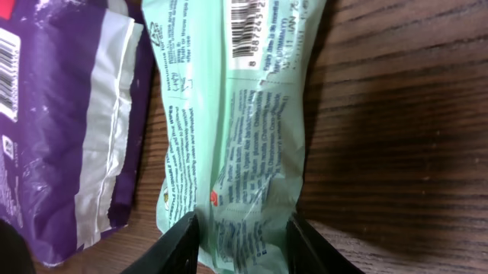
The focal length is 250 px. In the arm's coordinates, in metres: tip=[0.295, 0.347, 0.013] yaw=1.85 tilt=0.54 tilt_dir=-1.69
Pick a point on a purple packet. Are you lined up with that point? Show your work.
Purple packet: pixel (77, 61)
Where the gripper would land: (241, 226)
Gap right in the picture ≈ -0.062 m
Gap up in the picture ≈ 0.062 m
Picture right, in the arm's axes = (cos(yaw), sin(yaw)) = (cos(1.85), sin(1.85)) = (-0.276, 0.961)
Picture up, in the arm's axes = (-sin(yaw), cos(yaw)) = (-0.961, -0.276)
Move = gap right × picture right + gap up × picture up = -0.062 × (-0.276, 0.961) + 0.062 × (-0.961, -0.276) = (-0.042, -0.077) m
Target = tip + move = (0.295, 0.347) + (-0.042, -0.077) = (0.253, 0.270) m
Length of the move = √((-0.042)² + (-0.077)²) = 0.088 m
Lined up (within 0.02 m)? 0.088 ≥ 0.02, so no
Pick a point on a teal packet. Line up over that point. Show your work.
Teal packet: pixel (232, 45)
Where the gripper would land: (241, 226)
Gap right in the picture ≈ -0.002 m
Gap up in the picture ≈ 0.066 m
Picture right, in the arm's axes = (cos(yaw), sin(yaw)) = (cos(1.85), sin(1.85)) = (-0.276, 0.961)
Picture up, in the arm's axes = (-sin(yaw), cos(yaw)) = (-0.961, -0.276)
Move = gap right × picture right + gap up × picture up = -0.002 × (-0.276, 0.961) + 0.066 × (-0.961, -0.276) = (-0.063, -0.020) m
Target = tip + move = (0.295, 0.347) + (-0.063, -0.020) = (0.232, 0.327) m
Length of the move = √((-0.063)² + (-0.020)²) = 0.066 m
Lined up before moving (within 0.02 m)? 0.066 ≥ 0.02, so no
